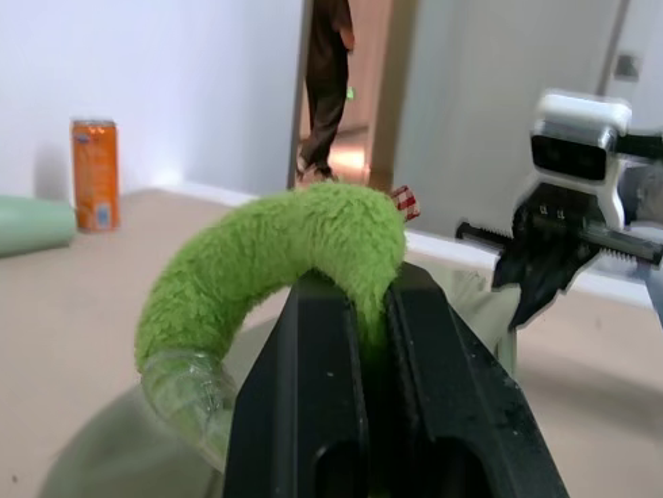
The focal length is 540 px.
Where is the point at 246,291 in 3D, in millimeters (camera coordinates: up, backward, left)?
(-8, -100, 16)

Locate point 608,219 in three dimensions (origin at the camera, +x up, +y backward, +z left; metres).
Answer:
(0.017, -0.310, -0.159)

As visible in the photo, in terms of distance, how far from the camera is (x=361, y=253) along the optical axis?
0.261ft

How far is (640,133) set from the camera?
0.284 metres

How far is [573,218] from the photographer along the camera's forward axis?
1.020ft

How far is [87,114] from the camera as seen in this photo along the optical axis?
2.418 ft

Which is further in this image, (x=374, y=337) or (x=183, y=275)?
(x=183, y=275)

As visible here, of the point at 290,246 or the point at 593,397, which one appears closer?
the point at 290,246

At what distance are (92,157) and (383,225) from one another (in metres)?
0.652

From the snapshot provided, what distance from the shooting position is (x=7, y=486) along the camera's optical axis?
0.943 feet

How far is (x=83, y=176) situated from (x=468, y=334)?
2.222 feet

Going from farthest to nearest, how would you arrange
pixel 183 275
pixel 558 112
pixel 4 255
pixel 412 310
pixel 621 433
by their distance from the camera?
1. pixel 4 255
2. pixel 621 433
3. pixel 558 112
4. pixel 183 275
5. pixel 412 310

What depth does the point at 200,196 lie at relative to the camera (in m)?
0.872

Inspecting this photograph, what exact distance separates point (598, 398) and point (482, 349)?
0.448 metres

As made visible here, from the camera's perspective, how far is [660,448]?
0.397 m

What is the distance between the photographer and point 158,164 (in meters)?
0.887

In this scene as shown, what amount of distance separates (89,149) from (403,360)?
0.672 metres

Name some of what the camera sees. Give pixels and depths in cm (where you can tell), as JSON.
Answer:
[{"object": "green plush keychain", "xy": [282, 256], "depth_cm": 9.3}, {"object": "person", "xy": [328, 60]}]
